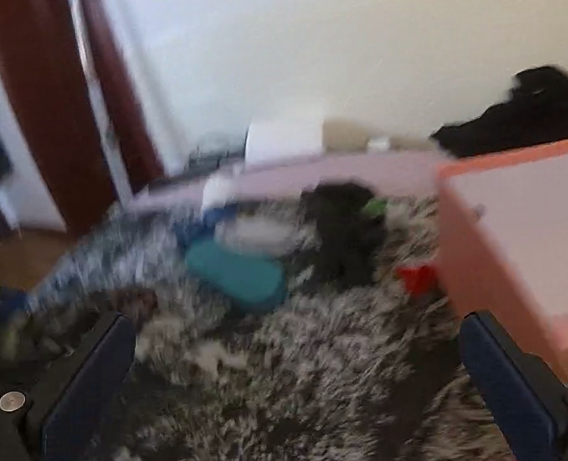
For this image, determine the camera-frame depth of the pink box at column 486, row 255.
Roughly 9.8 inches.
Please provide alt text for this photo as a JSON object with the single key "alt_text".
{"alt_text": "A blurry view between two gripper fingers of assorted items on a black and white patterned surface, with a pale wall behind."}
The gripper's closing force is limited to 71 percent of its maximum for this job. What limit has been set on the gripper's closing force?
71 percent of its maximum.
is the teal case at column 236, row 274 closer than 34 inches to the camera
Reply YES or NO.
YES.
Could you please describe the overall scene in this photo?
The photo is a blurry indoor view of a surface with a dark and light mottled pattern, on which several items are scattered, including a rounded teal object and a dark crumpled item. A box-like object with pinkish-orange sides stands at the right, and a pale wall rises behind. Two gripper fingers frame the lower part of the view.
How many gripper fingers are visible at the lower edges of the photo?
Two gripper fingers.
